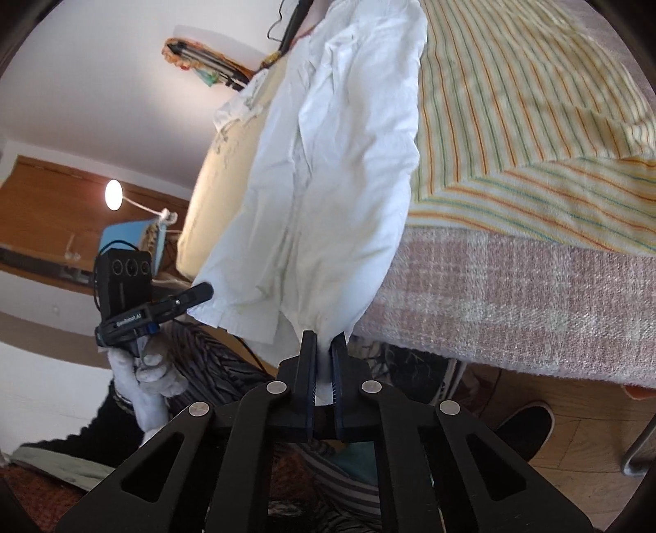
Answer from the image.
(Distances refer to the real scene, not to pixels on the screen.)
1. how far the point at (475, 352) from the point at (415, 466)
Somewhere around 7.8 cm.
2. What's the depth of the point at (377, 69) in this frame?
About 15.8 cm.
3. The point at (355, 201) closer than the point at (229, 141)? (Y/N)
Y.
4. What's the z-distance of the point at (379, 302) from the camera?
Around 14.5 cm.
